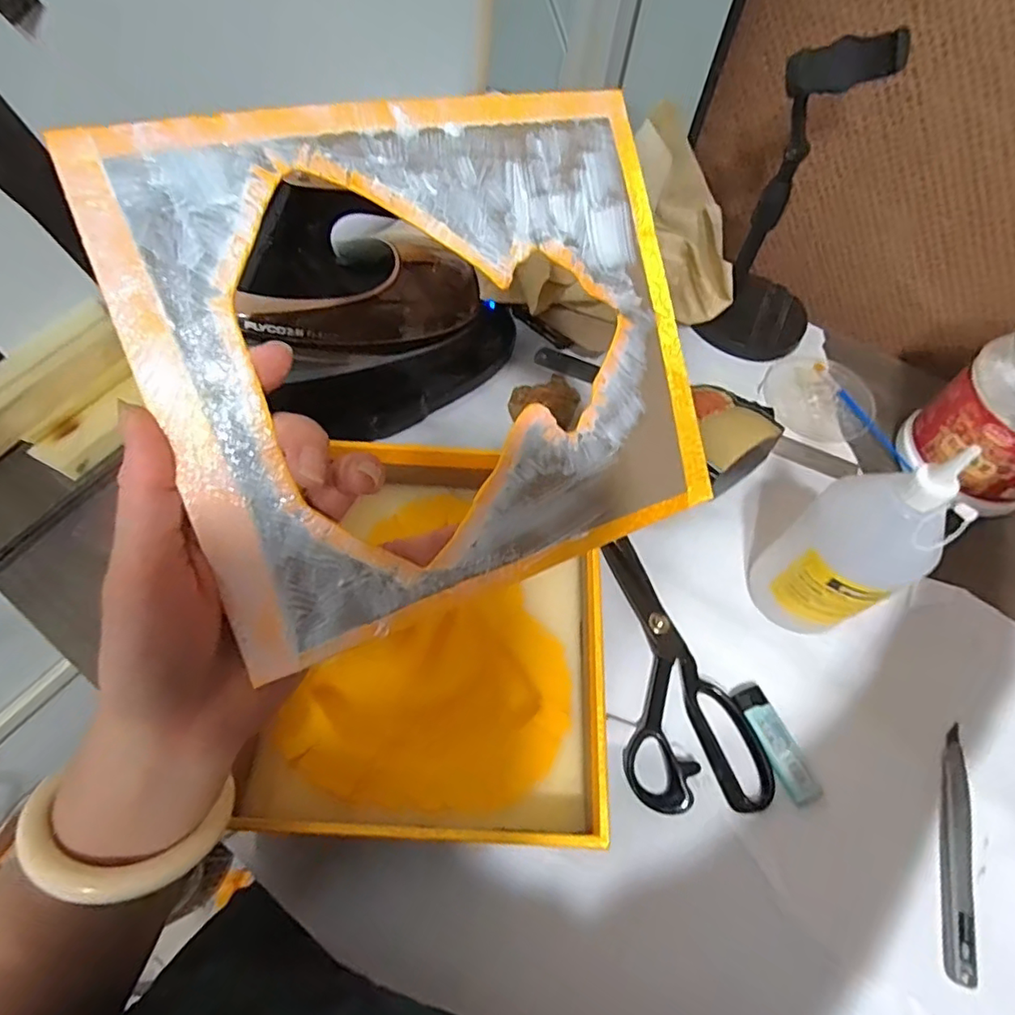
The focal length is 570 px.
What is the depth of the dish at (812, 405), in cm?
56.5
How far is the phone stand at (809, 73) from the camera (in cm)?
51.2
